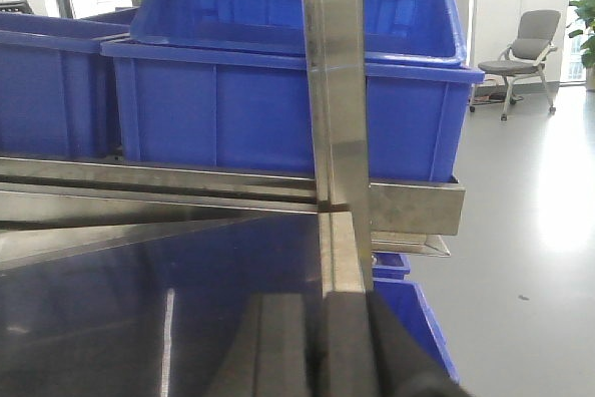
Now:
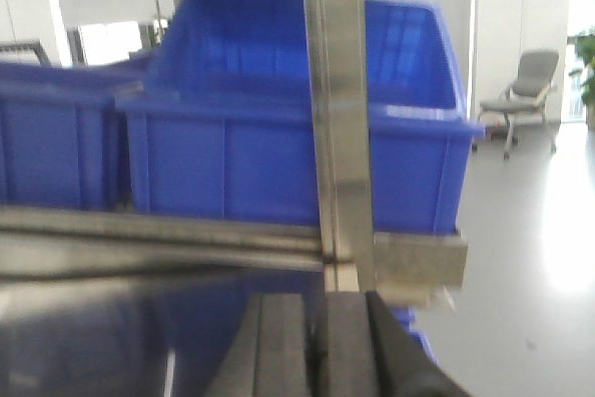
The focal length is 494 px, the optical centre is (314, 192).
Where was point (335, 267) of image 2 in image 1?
[330, 214]
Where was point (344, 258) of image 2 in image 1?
[339, 205]
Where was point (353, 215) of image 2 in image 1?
[348, 160]
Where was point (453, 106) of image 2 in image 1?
[452, 54]
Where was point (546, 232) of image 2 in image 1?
[542, 192]
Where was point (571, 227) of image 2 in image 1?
[567, 187]
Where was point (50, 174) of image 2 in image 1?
[37, 123]
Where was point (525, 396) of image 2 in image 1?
[518, 349]
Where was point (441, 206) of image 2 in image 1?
[437, 152]
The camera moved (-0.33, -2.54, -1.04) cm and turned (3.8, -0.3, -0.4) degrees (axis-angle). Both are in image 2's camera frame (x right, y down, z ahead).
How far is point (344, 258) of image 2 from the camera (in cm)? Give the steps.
Same point in image 1: (339, 205)
Lens distortion: small
With the camera's turn undone = (339, 205) rotated by (-3.8, 0.3, 0.4) degrees = (341, 238)
Parallax in y = 238 − 258 = -20 px
Pixels from centre = 238 − 192 = 46 px
Depth = (focal length × move down − pixels from centre × move ahead) / parallax = (494 × (-2.54) − 46 × (-1.04)) / (-20) = (-1254.76 − (-47.84)) / (-20) = -1206.92 / (-20) = 60.3 cm
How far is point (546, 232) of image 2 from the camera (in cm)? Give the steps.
Same point in image 1: (542, 192)
Lens distortion: small
With the camera's turn undone = (542, 192) rotated by (-3.8, 0.3, 0.4) degrees = (546, 226)
Parallax in y = 226 − 232 = -6 px, too small to triangulate
Depth ≈ 250.8 cm
